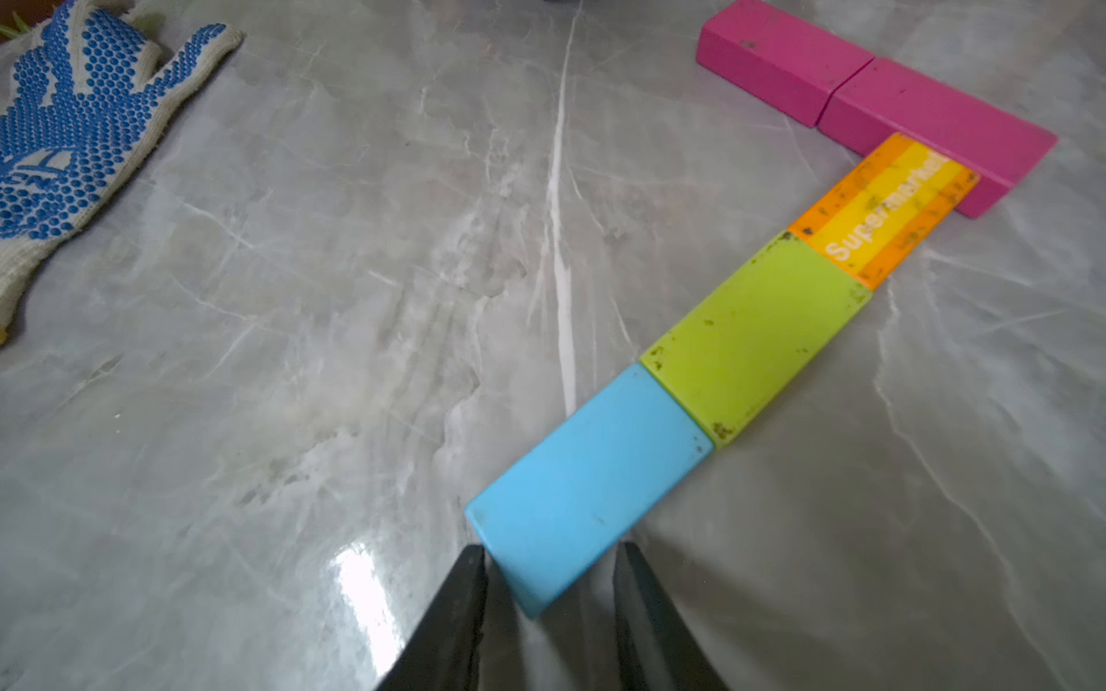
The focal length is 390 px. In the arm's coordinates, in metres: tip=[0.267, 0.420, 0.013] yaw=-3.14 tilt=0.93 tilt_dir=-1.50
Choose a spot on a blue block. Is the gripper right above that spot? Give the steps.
Blue block: pixel (574, 495)
Spot straight below the gripper: (551, 566)
Offset right in the image: about 0.006 m
Offset up in the image: about 0.014 m
Image right, in the arm's axes = (cos(yaw), sin(yaw)) = (cos(-3.14), sin(-3.14)) = (-1.000, -0.002)
Image up, in the arm's axes = (-sin(yaw), cos(yaw)) = (0.002, -1.000)
Move = offset right * image right + offset up * image up = 0.006 * (-1.000, -0.002) + 0.014 * (0.002, -1.000) = (-0.006, -0.014) m
Target = tip + move = (0.267, 0.420) + (-0.006, -0.014) = (0.261, 0.406) m
Distance to move = sqrt((-0.006)^2 + (-0.014)^2) = 0.015 m
Lined up (within 0.02 m)? 0.015 < 0.02, so yes
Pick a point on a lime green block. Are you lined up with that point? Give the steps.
Lime green block: pixel (727, 358)
Spot straight below the gripper: (551, 566)
Offset right in the image: about 0.047 m
Offset up in the image: about 0.046 m
Image right, in the arm's axes = (cos(yaw), sin(yaw)) = (cos(-3.14), sin(-3.14)) = (-1.000, -0.002)
Image up, in the arm's axes = (-sin(yaw), cos(yaw)) = (0.002, -1.000)
Move = offset right * image right + offset up * image up = 0.047 * (-1.000, -0.002) + 0.046 * (0.002, -1.000) = (-0.047, -0.046) m
Target = tip + move = (0.267, 0.420) + (-0.047, -0.046) = (0.220, 0.374) m
Distance to move = sqrt((-0.047)^2 + (-0.046)^2) = 0.066 m
Lined up (within 0.02 m)? 0.066 >= 0.02, so no
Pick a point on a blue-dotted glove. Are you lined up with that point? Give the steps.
Blue-dotted glove: pixel (90, 109)
Spot straight below the gripper: (551, 566)
Offset right in the image: about -0.233 m
Offset up in the image: about 0.185 m
Image right, in the arm's axes = (cos(yaw), sin(yaw)) = (cos(-3.14), sin(-3.14)) = (-1.000, -0.002)
Image up, in the arm's axes = (-sin(yaw), cos(yaw)) = (0.002, -1.000)
Move = offset right * image right + offset up * image up = -0.233 * (-1.000, -0.002) + 0.185 * (0.002, -1.000) = (0.233, -0.185) m
Target = tip + move = (0.267, 0.420) + (0.233, -0.185) = (0.500, 0.235) m
Distance to move = sqrt(0.233^2 + (-0.185)^2) = 0.298 m
Lined up (within 0.02 m)? 0.298 >= 0.02, so no
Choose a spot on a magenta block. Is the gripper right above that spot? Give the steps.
Magenta block: pixel (889, 99)
Spot straight below the gripper: (551, 566)
Offset right in the image: about 0.118 m
Offset up in the image: about 0.136 m
Image right, in the arm's axes = (cos(yaw), sin(yaw)) = (cos(-3.14), sin(-3.14)) = (-1.000, -0.002)
Image up, in the arm's axes = (-sin(yaw), cos(yaw)) = (0.002, -1.000)
Move = offset right * image right + offset up * image up = 0.118 * (-1.000, -0.002) + 0.136 * (0.002, -1.000) = (-0.118, -0.136) m
Target = tip + move = (0.267, 0.420) + (-0.118, -0.136) = (0.149, 0.284) m
Distance to move = sqrt((-0.118)^2 + (-0.136)^2) = 0.180 m
Lined up (within 0.02 m)? 0.180 >= 0.02, so no
